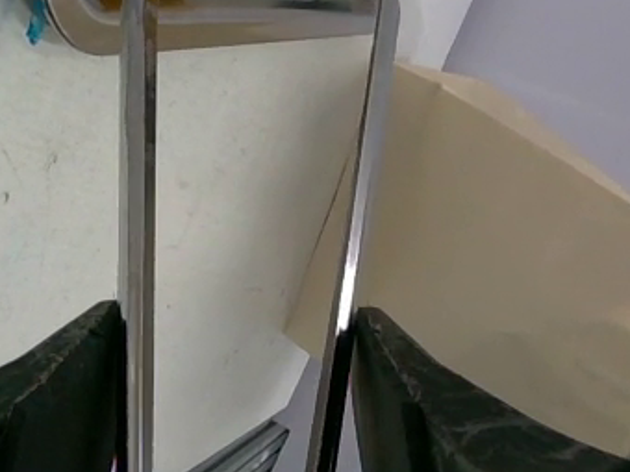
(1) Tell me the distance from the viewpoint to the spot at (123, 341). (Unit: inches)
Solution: 5.4in
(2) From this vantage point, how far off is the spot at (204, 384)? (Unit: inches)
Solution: 19.2in
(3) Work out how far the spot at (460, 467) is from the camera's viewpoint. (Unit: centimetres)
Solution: 6.8cm
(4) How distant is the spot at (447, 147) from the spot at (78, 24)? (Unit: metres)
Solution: 0.356m
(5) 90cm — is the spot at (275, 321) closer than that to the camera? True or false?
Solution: true
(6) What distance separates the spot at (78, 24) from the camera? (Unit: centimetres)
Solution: 19.1cm
